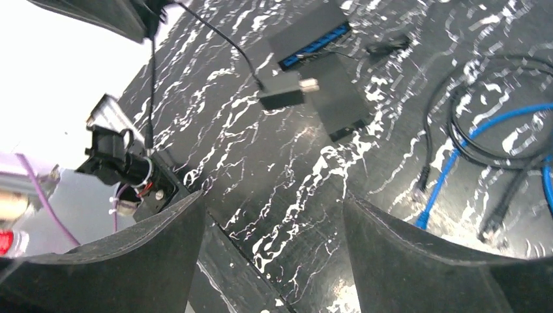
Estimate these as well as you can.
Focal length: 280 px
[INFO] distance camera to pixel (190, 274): 12 centimeters.
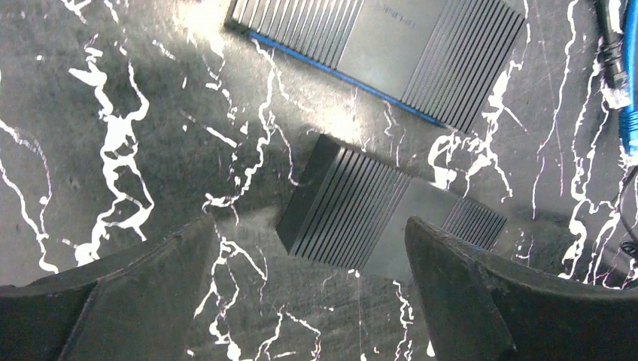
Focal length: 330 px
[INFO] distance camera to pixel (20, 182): 15 centimeters.
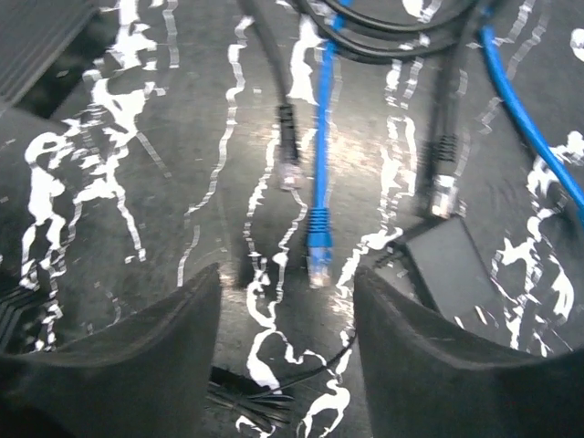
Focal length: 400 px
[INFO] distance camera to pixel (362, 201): 23 centimeters.
